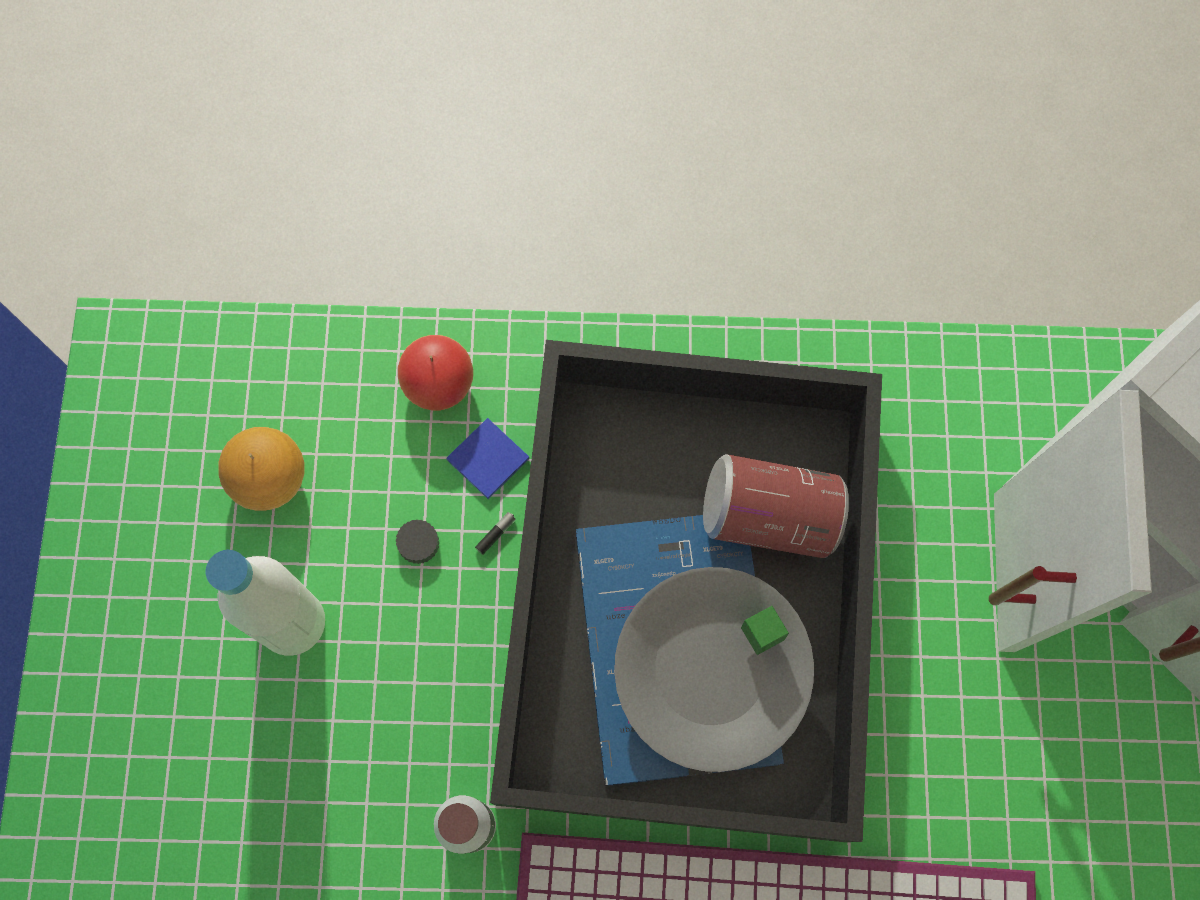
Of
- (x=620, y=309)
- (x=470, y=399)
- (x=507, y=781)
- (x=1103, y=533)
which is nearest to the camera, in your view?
(x=1103, y=533)

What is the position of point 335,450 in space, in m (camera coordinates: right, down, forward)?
(-0.244, 0.000, 1.224)

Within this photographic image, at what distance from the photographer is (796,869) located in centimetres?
111.1

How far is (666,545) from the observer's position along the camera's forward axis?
1.180m

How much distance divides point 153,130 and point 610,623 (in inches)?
53.72

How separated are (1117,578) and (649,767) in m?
0.416

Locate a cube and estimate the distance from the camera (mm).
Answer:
(764,630), 1107 mm

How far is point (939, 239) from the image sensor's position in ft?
6.846

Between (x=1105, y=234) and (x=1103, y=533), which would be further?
(x=1105, y=234)

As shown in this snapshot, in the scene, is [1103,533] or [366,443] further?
[366,443]

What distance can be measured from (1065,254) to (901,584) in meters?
1.084

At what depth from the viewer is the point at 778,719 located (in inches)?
44.30

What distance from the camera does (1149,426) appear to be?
1.081m

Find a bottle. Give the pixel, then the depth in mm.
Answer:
[266, 602], 1015 mm

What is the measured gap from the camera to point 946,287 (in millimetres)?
2063

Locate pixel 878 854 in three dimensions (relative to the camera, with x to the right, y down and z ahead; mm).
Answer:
(237, 345, 1132)

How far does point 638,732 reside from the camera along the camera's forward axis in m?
1.106

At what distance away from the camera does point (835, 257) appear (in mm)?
2074

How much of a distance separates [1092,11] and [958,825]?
158.7cm
